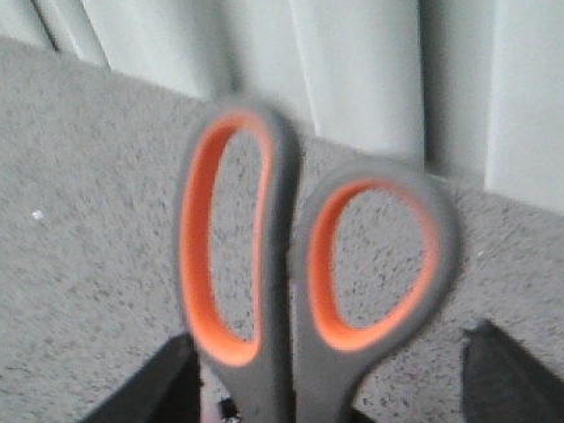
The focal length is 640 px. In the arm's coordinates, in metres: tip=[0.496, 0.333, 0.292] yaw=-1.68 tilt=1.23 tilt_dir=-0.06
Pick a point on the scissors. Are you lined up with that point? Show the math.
Scissors: at (305, 296)
Where the gripper would land if lowered vertically: below the image
Error right in the image ≈ -0.008 m
Error up in the image ≈ 0.025 m
Image right, in the arm's axes = (cos(yaw), sin(yaw)) = (cos(-1.68), sin(-1.68)) = (-0.109, -0.994)
Image up, in the arm's axes = (-sin(yaw), cos(yaw)) = (0.994, -0.109)
Move = error right × image right + error up × image up = -0.008 × (-0.109, -0.994) + 0.025 × (0.994, -0.109) = (0.026, 0.005) m
New position = tip + move = (0.496, 0.333) + (0.026, 0.005) = (0.522, 0.338) m
Length of the move = √(0.026² + 0.005²) = 0.026 m
Lined up (within 0.02 m)? 0.026 ≥ 0.02, so no
